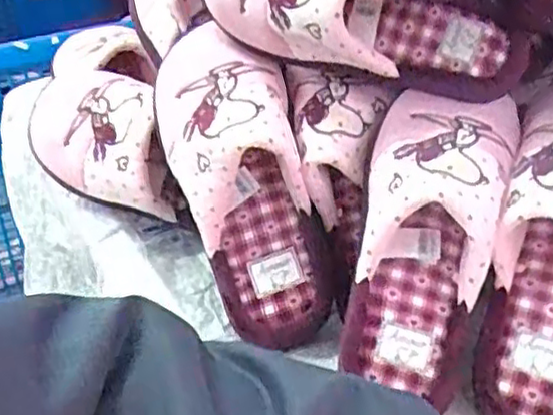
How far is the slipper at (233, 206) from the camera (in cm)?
49.3
